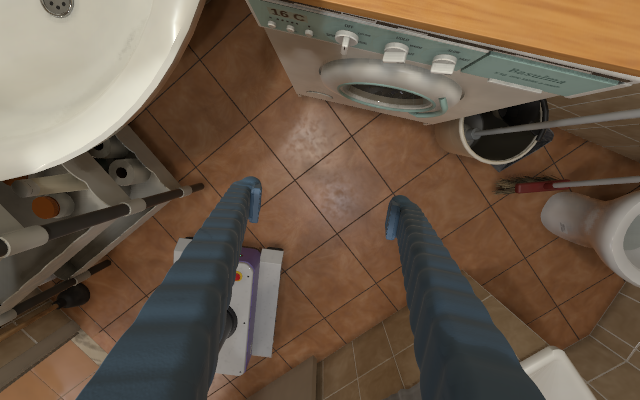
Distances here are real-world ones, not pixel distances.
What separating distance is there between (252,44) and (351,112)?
1.730 ft

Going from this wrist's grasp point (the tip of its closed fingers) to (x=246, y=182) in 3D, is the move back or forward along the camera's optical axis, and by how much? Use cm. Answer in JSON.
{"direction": "back", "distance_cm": 2.3}

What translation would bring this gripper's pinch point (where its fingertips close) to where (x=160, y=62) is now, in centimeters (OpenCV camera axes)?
(-23.0, -20.2, 6.1)

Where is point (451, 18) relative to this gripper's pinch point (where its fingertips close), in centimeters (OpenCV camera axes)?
(16.5, -24.2, 3.0)

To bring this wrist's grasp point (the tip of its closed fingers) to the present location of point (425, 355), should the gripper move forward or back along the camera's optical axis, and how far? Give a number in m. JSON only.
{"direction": "back", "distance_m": 0.208}

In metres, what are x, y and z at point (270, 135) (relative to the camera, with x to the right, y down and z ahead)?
(-0.232, -0.303, 1.209)

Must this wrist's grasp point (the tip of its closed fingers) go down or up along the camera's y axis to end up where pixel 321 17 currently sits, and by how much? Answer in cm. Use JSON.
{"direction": "up", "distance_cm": 27.9}

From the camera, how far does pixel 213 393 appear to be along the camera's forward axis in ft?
4.915

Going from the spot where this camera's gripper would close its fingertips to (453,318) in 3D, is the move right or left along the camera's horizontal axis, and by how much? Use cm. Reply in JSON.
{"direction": "right", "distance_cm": 4.2}

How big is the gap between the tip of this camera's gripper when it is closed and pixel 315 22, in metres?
0.302

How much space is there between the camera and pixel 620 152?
3.863ft

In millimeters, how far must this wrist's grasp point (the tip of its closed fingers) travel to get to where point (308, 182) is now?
952

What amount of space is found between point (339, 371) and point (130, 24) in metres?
1.493

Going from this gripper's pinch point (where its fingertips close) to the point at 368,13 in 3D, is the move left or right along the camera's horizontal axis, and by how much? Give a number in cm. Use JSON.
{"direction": "right", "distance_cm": 5.9}

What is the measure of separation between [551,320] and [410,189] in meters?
1.062

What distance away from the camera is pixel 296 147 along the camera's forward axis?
1.218 meters

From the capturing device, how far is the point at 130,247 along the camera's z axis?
1.329m

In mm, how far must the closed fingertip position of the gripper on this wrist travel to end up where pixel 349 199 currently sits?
969

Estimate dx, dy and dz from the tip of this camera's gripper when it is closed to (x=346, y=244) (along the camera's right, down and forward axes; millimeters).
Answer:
(130, 219, 1004)

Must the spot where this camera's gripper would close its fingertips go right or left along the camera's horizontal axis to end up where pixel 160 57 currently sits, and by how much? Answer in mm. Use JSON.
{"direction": "left", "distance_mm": 230}
